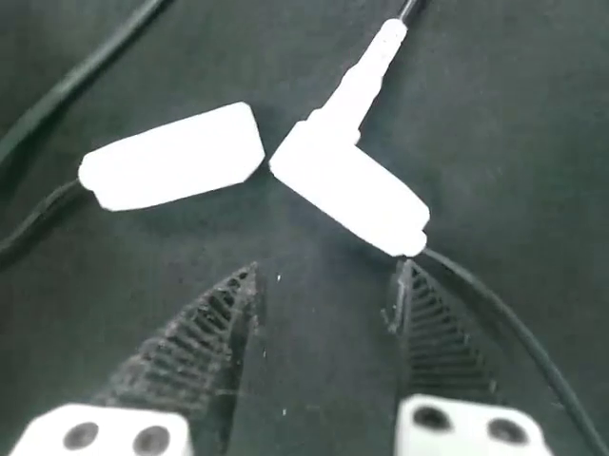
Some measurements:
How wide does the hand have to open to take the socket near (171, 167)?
21 mm
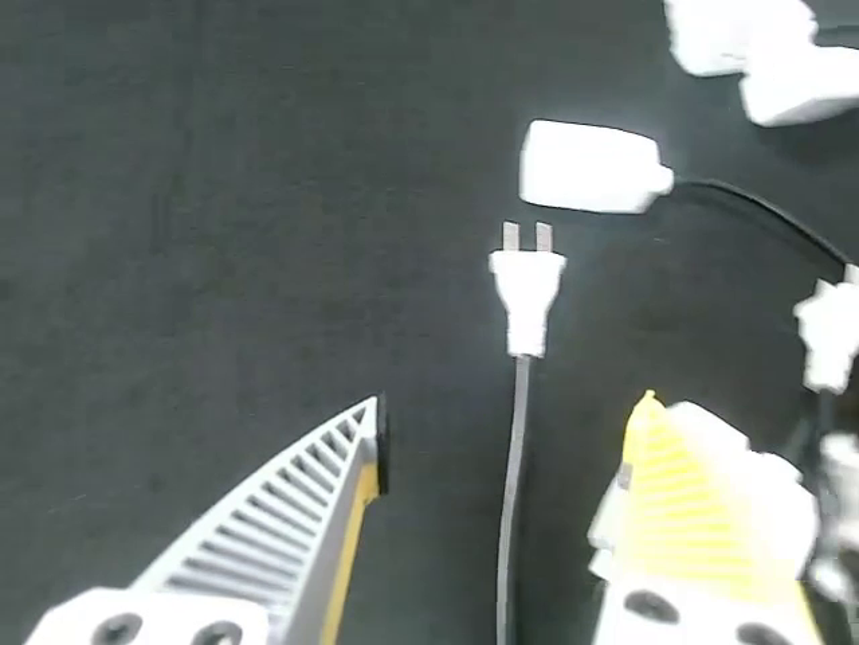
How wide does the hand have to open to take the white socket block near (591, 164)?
34 mm
